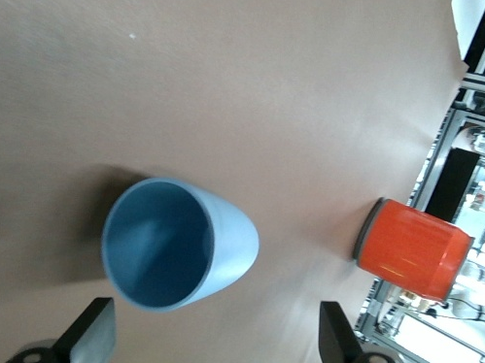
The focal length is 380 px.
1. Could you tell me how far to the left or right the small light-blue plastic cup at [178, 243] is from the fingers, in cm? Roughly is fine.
4 centimeters to the left
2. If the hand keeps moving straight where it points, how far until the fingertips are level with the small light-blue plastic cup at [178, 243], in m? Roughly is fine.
About 0.12 meters
